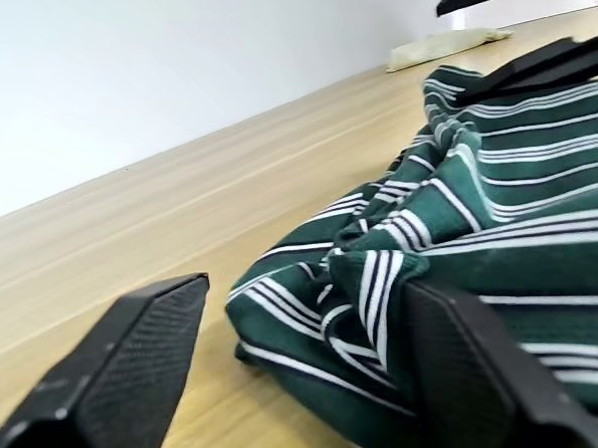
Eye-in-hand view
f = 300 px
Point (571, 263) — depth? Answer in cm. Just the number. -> 7.8
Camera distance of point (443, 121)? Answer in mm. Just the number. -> 180
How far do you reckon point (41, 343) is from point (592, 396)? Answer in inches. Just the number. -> 9.9
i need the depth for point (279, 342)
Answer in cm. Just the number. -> 10.6
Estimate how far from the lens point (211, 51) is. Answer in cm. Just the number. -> 58.4
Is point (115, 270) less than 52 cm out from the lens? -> yes
